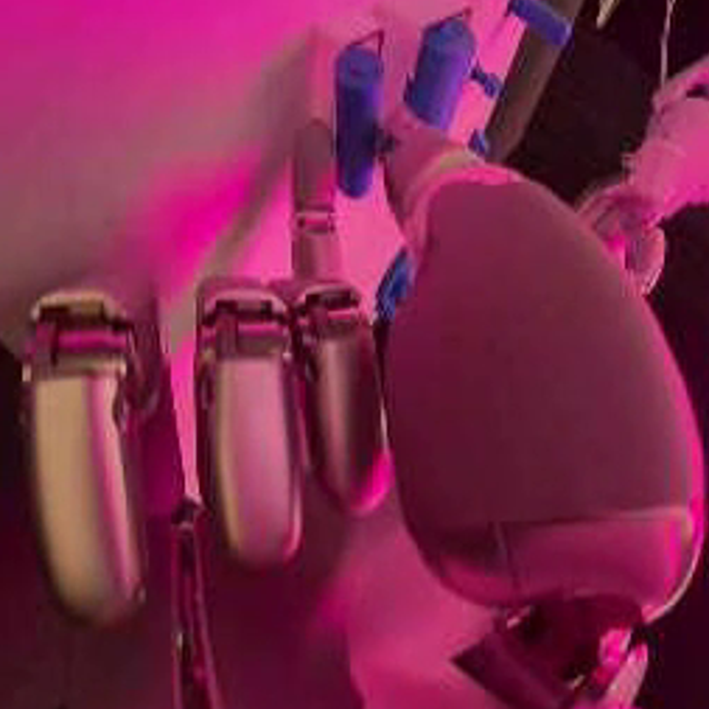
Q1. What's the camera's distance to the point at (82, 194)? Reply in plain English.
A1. Looks like 7.2 cm.

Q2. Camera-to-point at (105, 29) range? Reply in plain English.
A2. 5.3 cm, roughly.

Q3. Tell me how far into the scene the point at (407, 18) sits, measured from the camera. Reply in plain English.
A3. Approximately 10.5 cm.

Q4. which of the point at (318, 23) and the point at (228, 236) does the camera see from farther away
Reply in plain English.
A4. The point at (228, 236) is further away.

